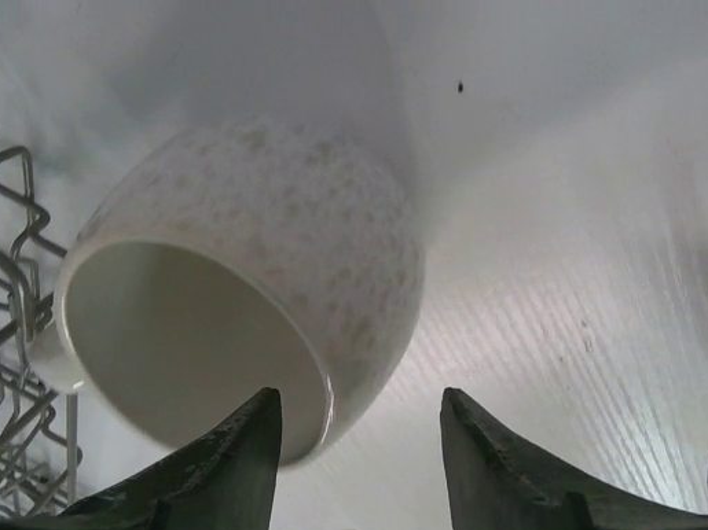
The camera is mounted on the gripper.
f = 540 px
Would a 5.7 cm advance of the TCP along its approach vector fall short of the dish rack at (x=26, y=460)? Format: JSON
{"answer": true}
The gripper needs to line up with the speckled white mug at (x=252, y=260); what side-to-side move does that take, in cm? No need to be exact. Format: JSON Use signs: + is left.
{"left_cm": 2}
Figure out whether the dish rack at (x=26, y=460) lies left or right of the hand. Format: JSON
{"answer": "left"}
